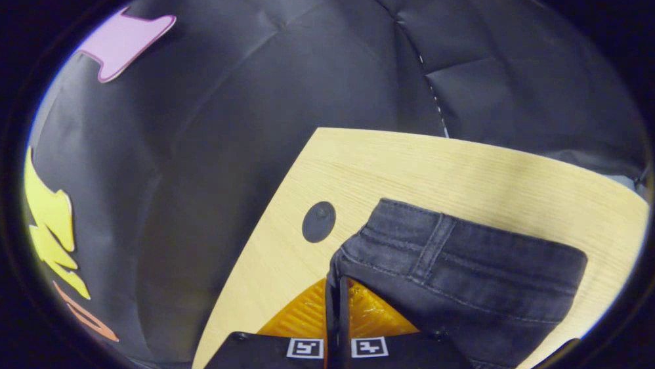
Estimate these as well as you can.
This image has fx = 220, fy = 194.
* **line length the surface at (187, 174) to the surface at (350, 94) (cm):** 32.7
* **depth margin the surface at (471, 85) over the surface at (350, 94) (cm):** 9.2
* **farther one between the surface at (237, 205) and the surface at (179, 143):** surface at (237, 205)
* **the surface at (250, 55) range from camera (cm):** 26.1
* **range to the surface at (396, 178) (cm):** 19.8
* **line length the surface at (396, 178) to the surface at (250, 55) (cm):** 30.5
